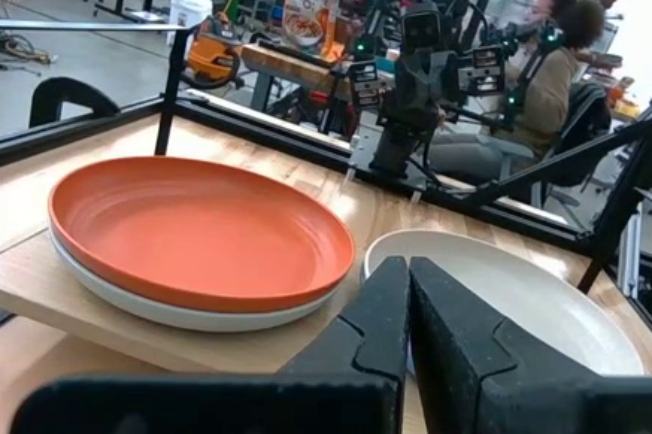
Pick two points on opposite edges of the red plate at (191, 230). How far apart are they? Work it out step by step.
Physical size ≈ 18.7 cm
Edge pixels: (49, 207), (352, 262)
Size in pixels = √((352 − 49)² + (262 − 207)²) = 308 px
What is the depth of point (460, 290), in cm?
8.6
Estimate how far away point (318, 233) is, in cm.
39.1
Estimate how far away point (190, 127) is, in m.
0.73
